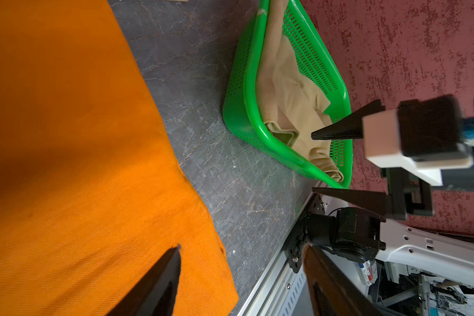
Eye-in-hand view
> How long is a straight line from the fingertips to the green basket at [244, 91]?
a: 248 millimeters
b: 167 millimeters
b
